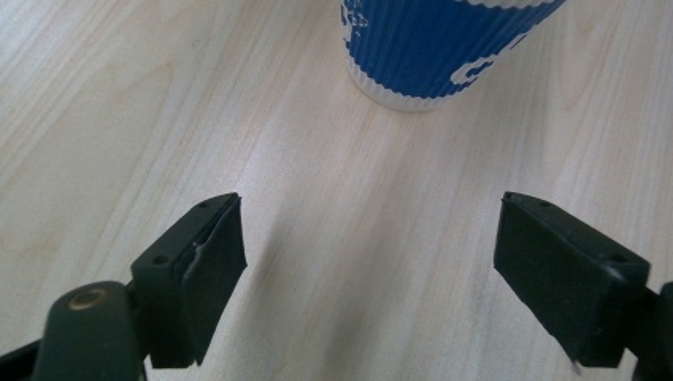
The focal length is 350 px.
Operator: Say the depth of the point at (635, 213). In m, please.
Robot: Around 0.15 metres.
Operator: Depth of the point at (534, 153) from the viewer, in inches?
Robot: It's 6 inches away.
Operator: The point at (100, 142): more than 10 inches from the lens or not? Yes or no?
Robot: no
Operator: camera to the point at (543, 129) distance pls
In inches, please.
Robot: Approximately 6 inches.
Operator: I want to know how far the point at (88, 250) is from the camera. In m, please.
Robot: 0.12 metres, roughly.
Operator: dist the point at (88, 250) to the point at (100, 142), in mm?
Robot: Estimated: 42 millimetres.
